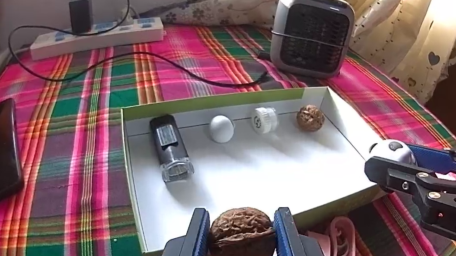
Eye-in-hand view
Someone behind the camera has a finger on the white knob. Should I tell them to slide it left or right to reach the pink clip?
Right.
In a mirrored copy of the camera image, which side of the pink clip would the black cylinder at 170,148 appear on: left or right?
Right.
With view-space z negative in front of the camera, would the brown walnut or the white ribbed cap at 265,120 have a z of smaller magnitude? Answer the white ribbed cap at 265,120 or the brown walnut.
The brown walnut.
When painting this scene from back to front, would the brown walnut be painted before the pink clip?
No.
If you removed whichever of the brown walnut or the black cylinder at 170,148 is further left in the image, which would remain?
The brown walnut.
